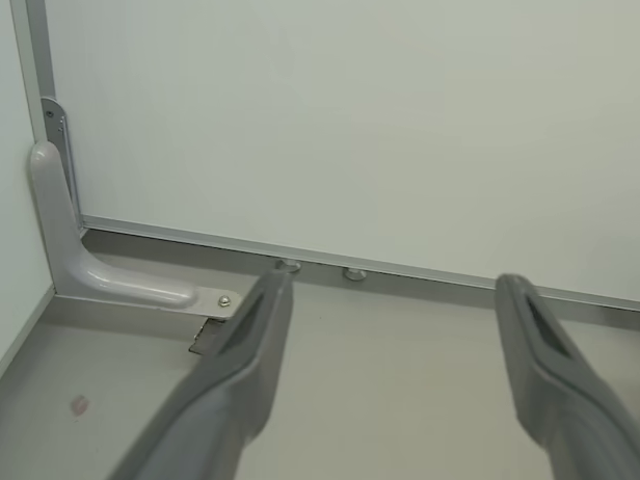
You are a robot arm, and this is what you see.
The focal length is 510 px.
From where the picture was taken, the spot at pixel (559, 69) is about 56cm away.
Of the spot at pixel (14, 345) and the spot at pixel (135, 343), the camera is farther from the spot at pixel (135, 343).
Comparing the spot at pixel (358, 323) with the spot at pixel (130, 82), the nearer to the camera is the spot at pixel (130, 82).
